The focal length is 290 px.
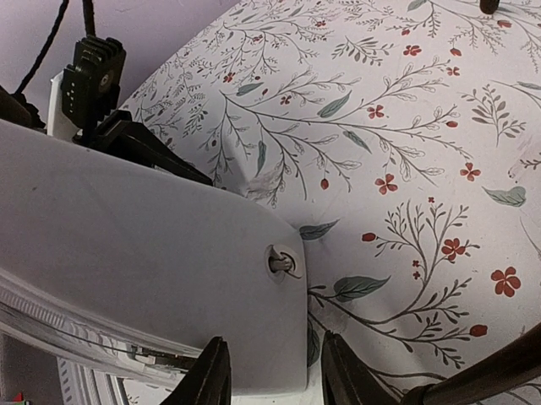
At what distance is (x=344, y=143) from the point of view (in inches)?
7.85

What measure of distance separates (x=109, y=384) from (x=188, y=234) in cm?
21.7

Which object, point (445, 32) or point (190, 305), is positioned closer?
point (190, 305)

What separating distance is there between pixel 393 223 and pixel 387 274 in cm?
3.1

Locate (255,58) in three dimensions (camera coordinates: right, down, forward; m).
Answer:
(-0.019, -0.169, 0.313)

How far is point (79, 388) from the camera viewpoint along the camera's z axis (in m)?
0.215

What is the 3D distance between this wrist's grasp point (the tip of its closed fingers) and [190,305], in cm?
3.4

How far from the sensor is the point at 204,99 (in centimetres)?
32.3

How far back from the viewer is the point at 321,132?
0.213m

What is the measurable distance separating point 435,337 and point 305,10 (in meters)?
0.381

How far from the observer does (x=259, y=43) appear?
1.081 ft

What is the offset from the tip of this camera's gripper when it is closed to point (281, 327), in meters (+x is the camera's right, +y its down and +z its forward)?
(0.004, 0.009, 0.037)

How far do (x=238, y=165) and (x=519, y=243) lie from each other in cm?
21.1

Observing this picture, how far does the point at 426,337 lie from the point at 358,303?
4.3 cm

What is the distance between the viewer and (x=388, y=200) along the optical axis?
0.165 m

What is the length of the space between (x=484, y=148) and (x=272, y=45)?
261 millimetres

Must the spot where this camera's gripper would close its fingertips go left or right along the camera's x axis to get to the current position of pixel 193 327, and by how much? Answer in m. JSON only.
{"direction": "left", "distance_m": 0.029}

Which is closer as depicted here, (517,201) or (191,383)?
(191,383)

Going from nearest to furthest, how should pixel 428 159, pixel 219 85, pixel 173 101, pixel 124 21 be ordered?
pixel 428 159 → pixel 219 85 → pixel 173 101 → pixel 124 21

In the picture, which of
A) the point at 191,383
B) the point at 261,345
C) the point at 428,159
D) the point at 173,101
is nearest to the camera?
the point at 191,383

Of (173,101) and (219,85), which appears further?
(173,101)

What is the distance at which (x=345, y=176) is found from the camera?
0.613 feet

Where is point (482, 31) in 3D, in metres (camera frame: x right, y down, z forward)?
(0.189, -0.152, 0.179)

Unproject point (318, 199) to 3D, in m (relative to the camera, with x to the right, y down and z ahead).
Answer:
(0.031, -0.001, 0.189)

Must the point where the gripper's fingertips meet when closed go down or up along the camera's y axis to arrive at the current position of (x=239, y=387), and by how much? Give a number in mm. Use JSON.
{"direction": "down", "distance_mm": 26}

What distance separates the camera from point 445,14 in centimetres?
20.7

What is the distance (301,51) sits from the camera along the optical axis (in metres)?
0.277
